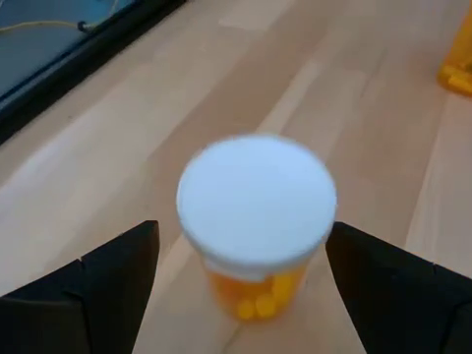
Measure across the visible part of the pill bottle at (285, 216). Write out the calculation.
Physical size ≈ 4.5 cm
Opposite edges: (198, 253), (336, 195)
Apparent size = √((336 - 198)² + (253 - 195)²) = 150 px
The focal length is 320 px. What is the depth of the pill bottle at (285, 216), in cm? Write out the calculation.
Distance = focal length × physical size / apparent size = 320 × 4.5 / 150 = 9.6 cm
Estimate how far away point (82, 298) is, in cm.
5.9
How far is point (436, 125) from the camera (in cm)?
19.0
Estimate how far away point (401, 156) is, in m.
0.178
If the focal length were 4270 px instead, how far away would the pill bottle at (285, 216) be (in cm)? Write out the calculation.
Distance = focal length × physical size / apparent size = 4270 × 4.5 / 150 = 128.1 cm
